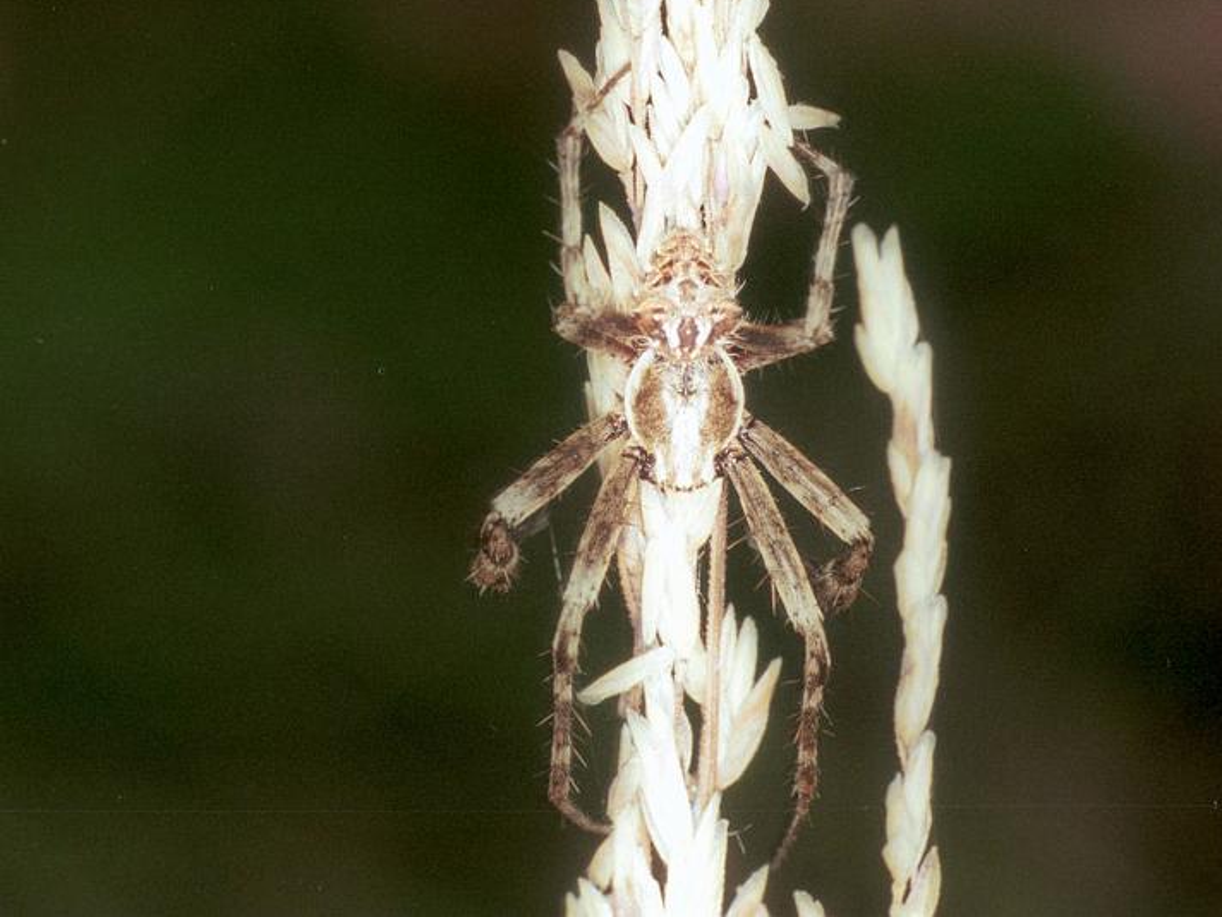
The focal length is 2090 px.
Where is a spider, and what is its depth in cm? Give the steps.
Pixel: (687, 455)
Opposite edges: (599, 831), (702, 234)
Size in the image = √((702 − 599)² + (831 − 234)²) = 606 px
True size ≈ 2.3 cm
Depth = focal length × true size ÷ size in the image = 2090 × 2.3 ÷ 606 = 7.9 cm
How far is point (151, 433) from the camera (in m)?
0.087
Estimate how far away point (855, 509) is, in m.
0.083
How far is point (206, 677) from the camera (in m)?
0.087
